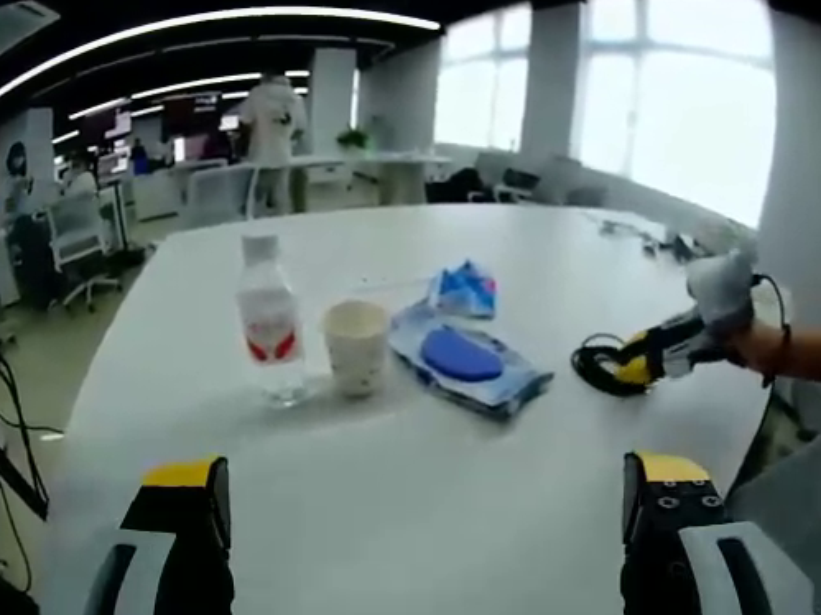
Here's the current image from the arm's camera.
**camera to the white paper cup distance pls
Tell me briefly.**
Depth: 343 millimetres.

**Would you mind estimating how wide the white paper cup is? Tell me briefly.**
57 millimetres or so.

**Let me know the length of the white paper cup. Tell me briefly.**
I'd guess 98 millimetres.

**Estimate how far the thin white strip seen at (364, 13) lies from the small blue packet seen at (463, 291) in the physical scene. Tell me briefly.**
Around 4443 millimetres, point to point.

**Say which is more distant from the camera: the thin white strip seen at (364, 13) or the small blue packet seen at (463, 291). Tell me briefly.**
The thin white strip is the farther one.

